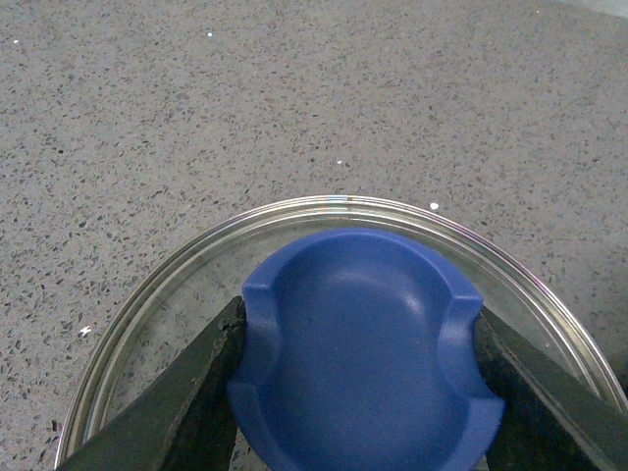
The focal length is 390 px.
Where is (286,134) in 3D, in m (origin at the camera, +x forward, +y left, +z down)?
(0.205, 0.014, -0.056)

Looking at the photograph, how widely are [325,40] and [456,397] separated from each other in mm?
247

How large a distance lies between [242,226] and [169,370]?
0.292ft

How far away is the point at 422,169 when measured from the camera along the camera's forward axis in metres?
0.199

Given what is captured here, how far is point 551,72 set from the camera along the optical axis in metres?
0.259

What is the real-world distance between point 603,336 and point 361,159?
0.129 meters

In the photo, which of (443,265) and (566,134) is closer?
(443,265)

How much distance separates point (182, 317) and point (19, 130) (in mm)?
139

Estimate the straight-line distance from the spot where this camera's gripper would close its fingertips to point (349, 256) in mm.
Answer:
17

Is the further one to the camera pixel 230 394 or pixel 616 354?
pixel 616 354

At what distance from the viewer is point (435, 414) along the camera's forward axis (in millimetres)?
75

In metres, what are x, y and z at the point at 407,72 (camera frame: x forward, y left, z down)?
(0.245, -0.059, -0.107)

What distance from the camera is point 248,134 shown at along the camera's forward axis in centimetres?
20.3

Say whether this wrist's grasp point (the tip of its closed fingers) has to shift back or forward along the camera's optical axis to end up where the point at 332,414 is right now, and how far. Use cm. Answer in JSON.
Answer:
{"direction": "back", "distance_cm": 2.4}

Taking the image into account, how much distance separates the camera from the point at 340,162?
7.75 inches

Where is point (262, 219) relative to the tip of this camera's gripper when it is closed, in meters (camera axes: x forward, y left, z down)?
(0.057, 0.031, -0.028)

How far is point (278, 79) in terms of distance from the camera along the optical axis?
23.1cm

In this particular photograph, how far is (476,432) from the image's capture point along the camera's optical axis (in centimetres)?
6.9

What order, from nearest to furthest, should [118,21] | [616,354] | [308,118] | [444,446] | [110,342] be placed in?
[444,446] → [110,342] → [616,354] → [308,118] → [118,21]

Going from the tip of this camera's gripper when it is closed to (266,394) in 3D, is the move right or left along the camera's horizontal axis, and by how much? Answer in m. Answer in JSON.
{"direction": "left", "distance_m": 0.019}

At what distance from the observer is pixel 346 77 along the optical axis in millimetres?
238

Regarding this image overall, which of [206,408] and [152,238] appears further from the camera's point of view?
[152,238]

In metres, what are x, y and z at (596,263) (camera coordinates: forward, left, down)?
(0.174, -0.127, 0.010)

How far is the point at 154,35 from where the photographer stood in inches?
9.74

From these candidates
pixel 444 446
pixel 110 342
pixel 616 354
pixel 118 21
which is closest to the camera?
pixel 444 446

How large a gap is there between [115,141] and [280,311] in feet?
0.510

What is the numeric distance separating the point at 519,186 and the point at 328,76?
127mm
